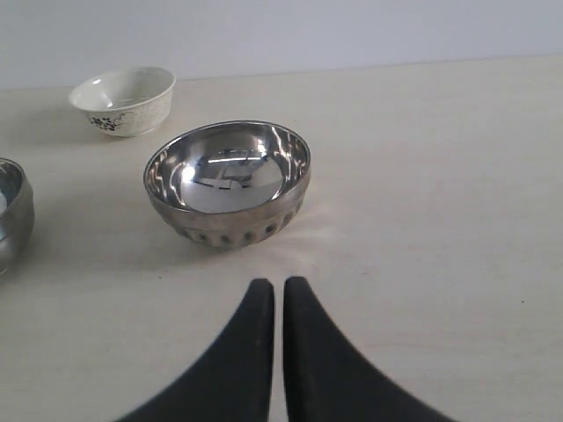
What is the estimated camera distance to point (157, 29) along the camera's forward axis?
62.5cm

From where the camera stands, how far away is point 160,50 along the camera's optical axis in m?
0.644

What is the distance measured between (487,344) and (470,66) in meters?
0.462

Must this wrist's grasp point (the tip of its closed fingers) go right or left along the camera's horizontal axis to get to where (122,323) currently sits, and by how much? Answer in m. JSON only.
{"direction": "left", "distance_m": 0.114}

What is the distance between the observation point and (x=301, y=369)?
0.075 metres

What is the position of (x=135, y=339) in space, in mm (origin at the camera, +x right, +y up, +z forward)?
(-101, -102, 305)

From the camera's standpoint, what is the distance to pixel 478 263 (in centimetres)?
33.5

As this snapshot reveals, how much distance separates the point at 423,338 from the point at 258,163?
0.191 meters

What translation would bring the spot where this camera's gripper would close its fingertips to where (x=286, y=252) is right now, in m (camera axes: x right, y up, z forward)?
(0.005, -0.017, 0.239)

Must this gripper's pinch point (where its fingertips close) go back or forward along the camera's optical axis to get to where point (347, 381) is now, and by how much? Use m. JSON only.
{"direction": "back", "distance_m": 0.050}

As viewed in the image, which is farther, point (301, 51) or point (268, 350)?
point (301, 51)

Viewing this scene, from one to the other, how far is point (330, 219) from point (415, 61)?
1.223ft

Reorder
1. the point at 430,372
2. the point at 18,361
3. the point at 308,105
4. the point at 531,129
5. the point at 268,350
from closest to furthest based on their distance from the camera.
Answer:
the point at 268,350, the point at 430,372, the point at 18,361, the point at 531,129, the point at 308,105

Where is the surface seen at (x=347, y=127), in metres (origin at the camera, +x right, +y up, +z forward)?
(0.080, 0.079, 0.515)

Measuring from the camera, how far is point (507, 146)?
45.6cm

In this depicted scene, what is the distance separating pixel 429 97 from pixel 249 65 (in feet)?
0.872

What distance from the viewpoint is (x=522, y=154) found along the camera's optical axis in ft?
1.452

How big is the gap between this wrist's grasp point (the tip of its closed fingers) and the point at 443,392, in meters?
0.190

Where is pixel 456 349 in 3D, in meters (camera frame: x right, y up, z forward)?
(0.113, -0.100, 0.280)

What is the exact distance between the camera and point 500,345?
0.918 feet

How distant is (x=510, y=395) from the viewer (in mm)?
254

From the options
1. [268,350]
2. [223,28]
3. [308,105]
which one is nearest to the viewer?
[268,350]

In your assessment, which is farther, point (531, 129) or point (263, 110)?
point (263, 110)

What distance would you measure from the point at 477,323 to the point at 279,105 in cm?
37.4

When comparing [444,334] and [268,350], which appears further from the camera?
[444,334]

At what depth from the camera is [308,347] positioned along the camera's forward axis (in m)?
0.081

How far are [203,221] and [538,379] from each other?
0.231 m
